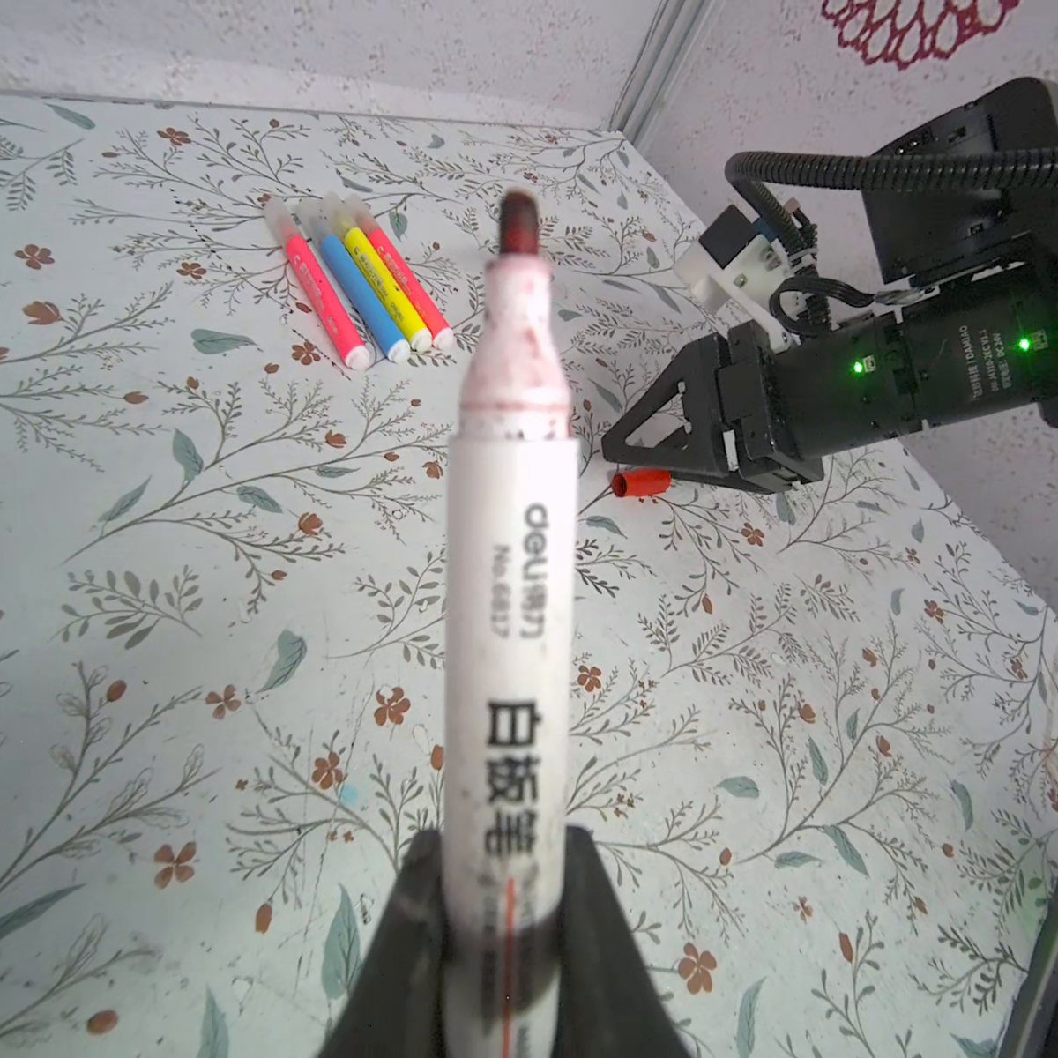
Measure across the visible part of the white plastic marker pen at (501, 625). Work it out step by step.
Physical span ≈ 1.4 cm
Endpoints: (446, 623), (571, 628)
Span in the image = √((571 - 446)² + (628 - 623)²) = 125 px
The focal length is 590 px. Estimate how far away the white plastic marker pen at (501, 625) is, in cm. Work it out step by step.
Depth = focal length × physical span / span in the image = 590 × 1.4 / 125 = 6.6 cm
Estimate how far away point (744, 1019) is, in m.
0.253
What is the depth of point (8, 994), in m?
0.180
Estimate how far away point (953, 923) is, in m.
0.316
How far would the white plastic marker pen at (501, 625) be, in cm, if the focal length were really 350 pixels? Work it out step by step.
Depth = focal length × physical span / span in the image = 350 × 1.4 / 125 = 3.9 cm
